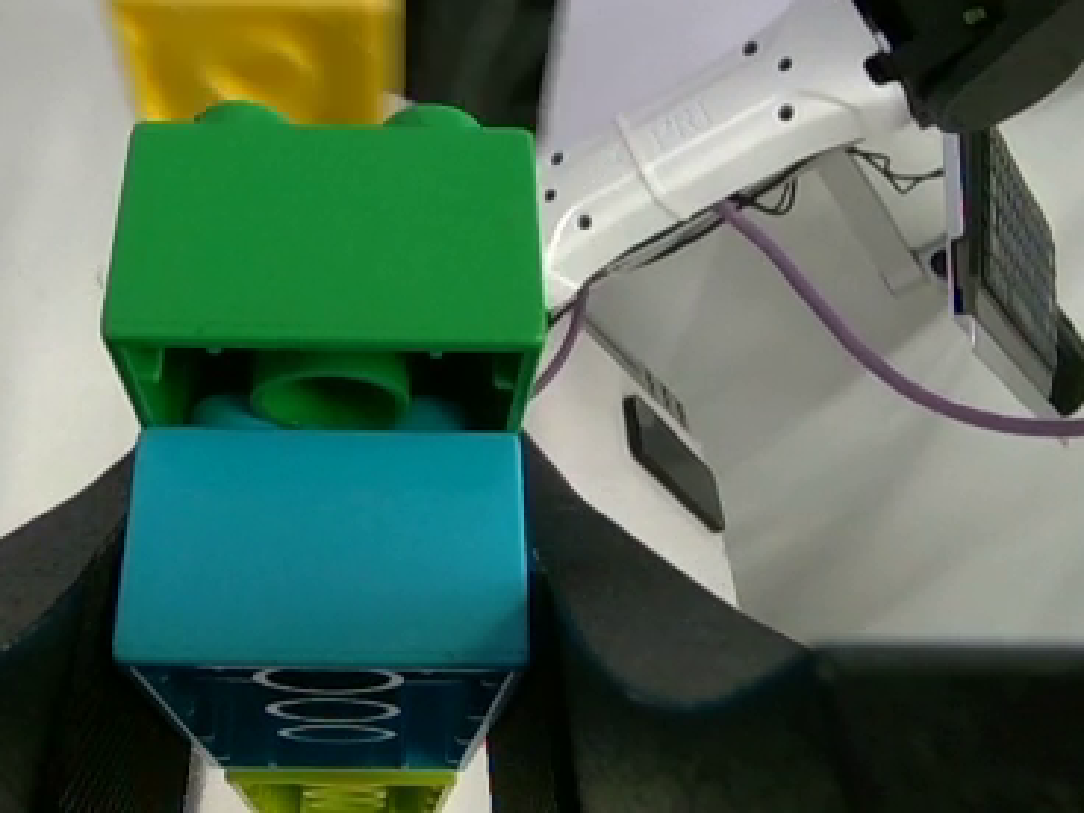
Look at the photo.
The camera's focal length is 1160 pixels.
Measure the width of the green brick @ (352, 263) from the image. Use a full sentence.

The physical width of the green brick @ (352, 263) comes out to 2.9 centimetres.

